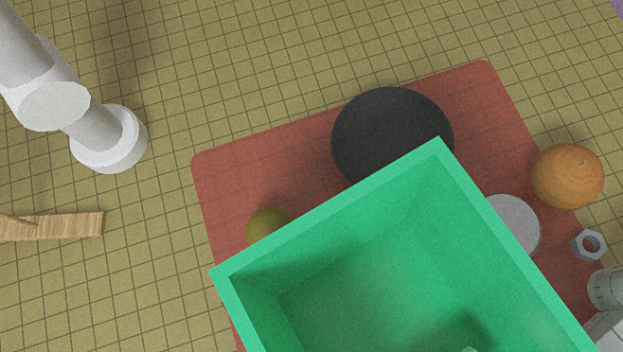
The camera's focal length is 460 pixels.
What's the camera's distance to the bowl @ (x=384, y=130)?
58.8 centimetres.
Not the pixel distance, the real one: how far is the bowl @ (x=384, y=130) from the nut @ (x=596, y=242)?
28.4 centimetres.
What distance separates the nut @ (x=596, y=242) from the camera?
51.4 centimetres.
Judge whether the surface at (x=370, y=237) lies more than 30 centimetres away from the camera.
Yes.
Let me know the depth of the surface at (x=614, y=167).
55.2 centimetres.
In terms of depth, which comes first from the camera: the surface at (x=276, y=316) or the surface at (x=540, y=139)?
The surface at (x=276, y=316).
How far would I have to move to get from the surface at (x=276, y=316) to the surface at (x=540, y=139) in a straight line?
39.7 centimetres.
